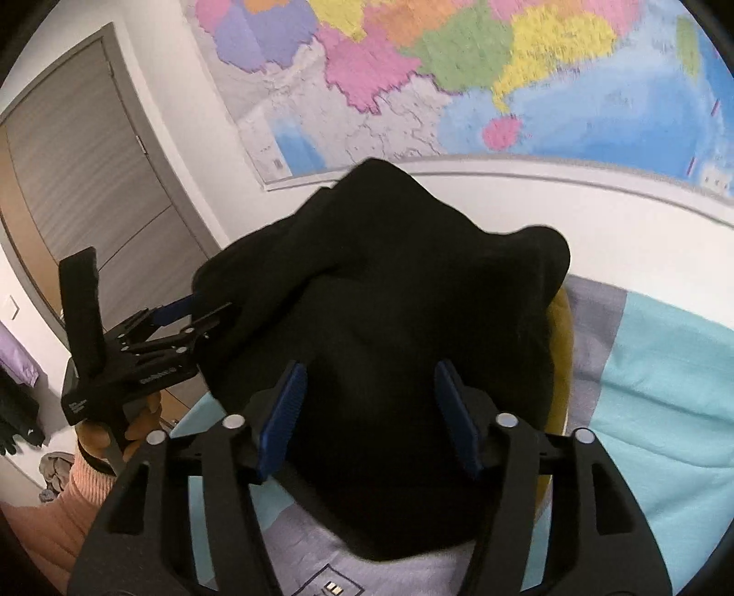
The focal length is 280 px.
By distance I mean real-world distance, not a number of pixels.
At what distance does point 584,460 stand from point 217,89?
2.188 ft

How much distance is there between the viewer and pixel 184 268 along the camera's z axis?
1.048 meters

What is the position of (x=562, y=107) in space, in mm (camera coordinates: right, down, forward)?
(132, -131, 127)

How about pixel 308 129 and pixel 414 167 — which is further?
pixel 308 129

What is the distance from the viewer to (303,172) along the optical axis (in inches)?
16.01

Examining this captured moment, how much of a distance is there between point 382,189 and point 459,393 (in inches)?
6.35

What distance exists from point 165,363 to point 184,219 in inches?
45.91

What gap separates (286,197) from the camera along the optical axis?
50.4cm

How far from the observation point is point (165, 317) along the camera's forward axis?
0.219 m

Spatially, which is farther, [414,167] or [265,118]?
[265,118]

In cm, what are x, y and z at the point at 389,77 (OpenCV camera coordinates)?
(1.8, -20.2, 20.2)

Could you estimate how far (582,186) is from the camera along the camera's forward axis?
15.7 cm

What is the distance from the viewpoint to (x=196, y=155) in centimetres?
72.9

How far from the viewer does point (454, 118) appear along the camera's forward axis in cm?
19.6

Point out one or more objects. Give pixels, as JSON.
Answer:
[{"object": "grey door", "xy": [91, 183]}, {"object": "black garment", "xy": [390, 297]}]

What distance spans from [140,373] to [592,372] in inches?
12.94

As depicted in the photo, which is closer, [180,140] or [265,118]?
[265,118]

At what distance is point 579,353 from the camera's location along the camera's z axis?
201 mm
